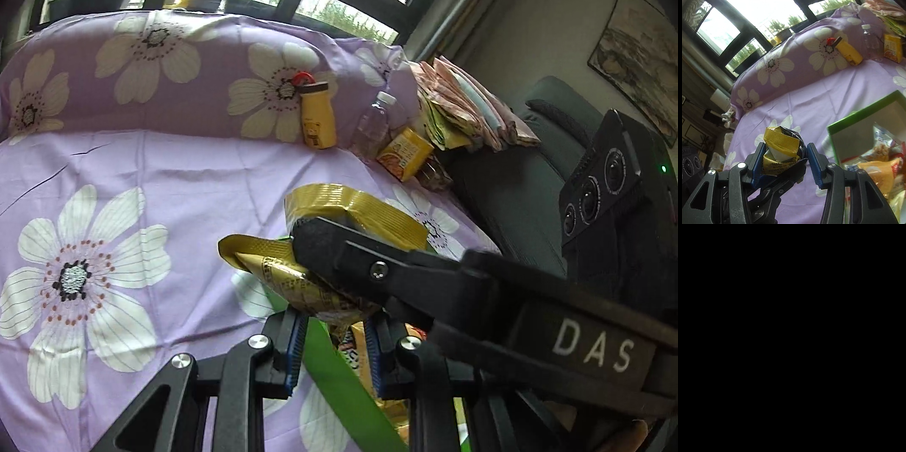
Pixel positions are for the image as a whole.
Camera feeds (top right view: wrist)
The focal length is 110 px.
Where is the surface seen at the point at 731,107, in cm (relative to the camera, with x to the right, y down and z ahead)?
(-52.1, -4.1, 77.6)

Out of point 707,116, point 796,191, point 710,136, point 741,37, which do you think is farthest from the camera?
point 710,136

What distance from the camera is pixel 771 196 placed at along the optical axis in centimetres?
6.9

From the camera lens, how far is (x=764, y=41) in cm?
95.5

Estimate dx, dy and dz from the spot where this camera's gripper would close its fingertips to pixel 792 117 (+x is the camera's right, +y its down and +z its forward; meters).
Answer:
(0.002, -0.022, 0.276)

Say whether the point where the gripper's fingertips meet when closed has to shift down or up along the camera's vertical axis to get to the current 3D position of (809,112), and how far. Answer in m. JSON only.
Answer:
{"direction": "up", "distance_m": 0.043}

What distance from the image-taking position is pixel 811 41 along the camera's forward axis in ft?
1.38

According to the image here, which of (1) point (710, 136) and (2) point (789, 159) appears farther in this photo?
(1) point (710, 136)

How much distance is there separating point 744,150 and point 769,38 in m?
1.16

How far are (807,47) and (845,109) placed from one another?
0.34m

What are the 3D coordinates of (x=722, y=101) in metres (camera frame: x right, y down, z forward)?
(-0.844, -0.140, 1.044)

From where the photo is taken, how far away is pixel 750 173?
67 mm

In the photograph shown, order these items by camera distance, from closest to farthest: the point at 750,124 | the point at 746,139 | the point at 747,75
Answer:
1. the point at 746,139
2. the point at 750,124
3. the point at 747,75

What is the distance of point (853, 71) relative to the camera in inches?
14.19

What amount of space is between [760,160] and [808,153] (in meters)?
0.05

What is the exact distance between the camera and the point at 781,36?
39.00 inches

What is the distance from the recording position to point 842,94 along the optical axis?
33.0 cm

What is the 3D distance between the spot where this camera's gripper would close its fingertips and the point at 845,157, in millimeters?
167

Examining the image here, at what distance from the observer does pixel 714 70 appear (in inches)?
39.88

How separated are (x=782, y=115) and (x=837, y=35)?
1.512ft

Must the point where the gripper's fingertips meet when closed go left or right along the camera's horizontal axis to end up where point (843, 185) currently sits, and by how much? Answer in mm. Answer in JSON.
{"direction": "right", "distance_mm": 42}

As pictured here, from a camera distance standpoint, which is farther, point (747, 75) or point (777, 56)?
point (747, 75)

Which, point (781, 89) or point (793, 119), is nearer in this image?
point (793, 119)

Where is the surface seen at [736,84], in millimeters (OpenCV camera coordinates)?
(-401, -198, 659)

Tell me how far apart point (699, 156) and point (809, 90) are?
7.456 ft

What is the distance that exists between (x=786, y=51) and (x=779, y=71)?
114 millimetres

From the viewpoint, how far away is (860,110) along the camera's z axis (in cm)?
18.9
